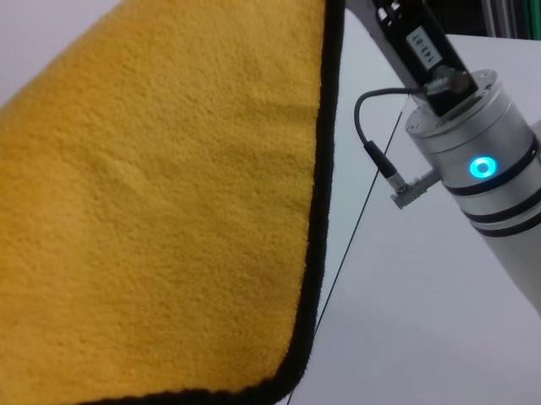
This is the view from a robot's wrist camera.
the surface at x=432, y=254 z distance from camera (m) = 0.926
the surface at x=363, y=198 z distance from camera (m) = 1.004
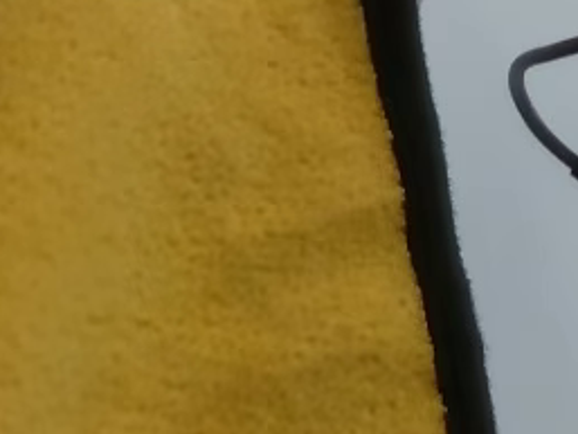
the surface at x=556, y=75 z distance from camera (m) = 0.826
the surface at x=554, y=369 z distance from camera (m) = 0.839
